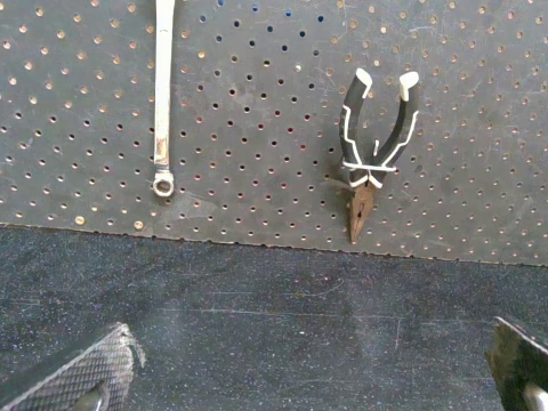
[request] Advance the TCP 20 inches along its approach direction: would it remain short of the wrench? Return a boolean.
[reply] false
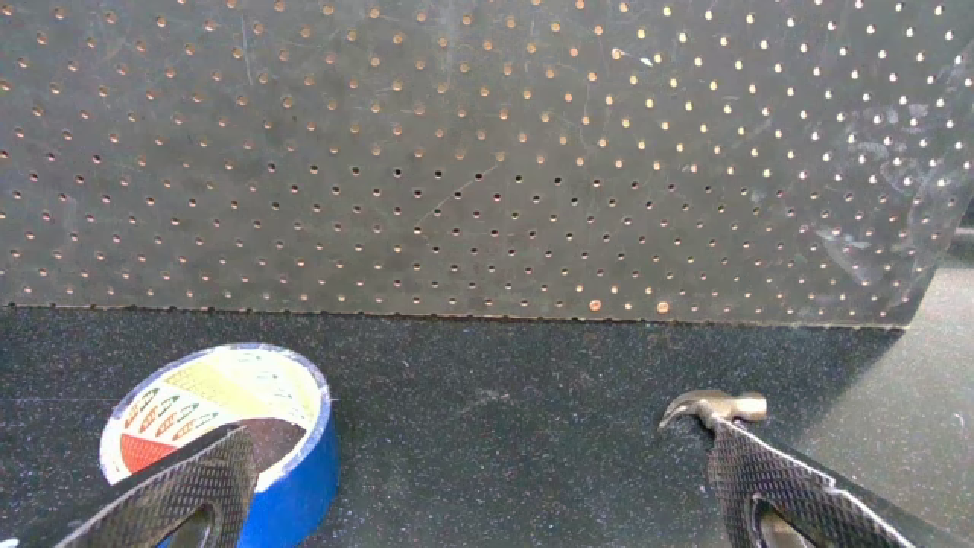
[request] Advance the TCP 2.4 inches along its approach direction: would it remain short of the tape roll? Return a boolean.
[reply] true
